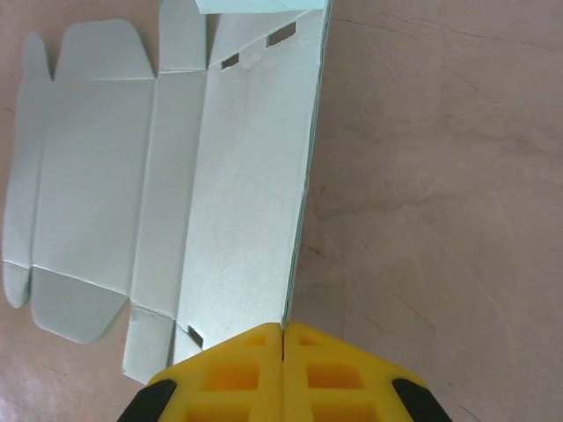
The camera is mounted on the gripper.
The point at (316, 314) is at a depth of 0.17 metres.
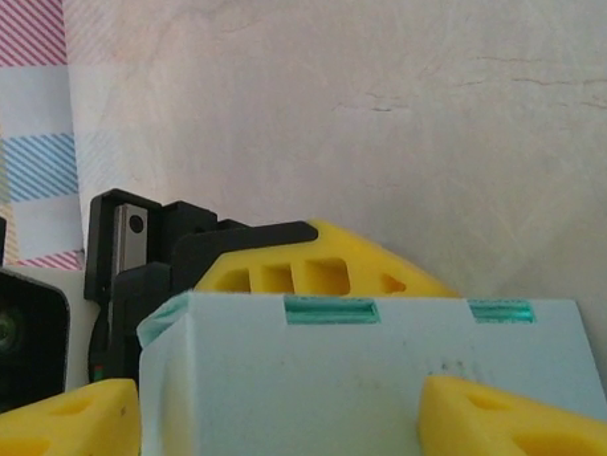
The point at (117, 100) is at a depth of 0.43 metres.
